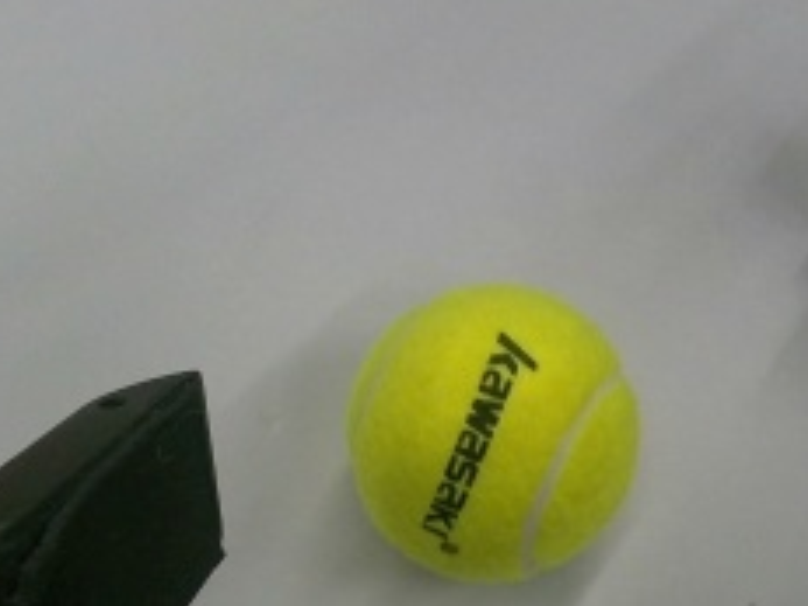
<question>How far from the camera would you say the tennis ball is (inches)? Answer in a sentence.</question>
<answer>It's roughly 5.7 inches from the lens.</answer>
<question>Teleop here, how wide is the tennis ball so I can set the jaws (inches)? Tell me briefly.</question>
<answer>The tennis ball: about 2.4 inches.</answer>
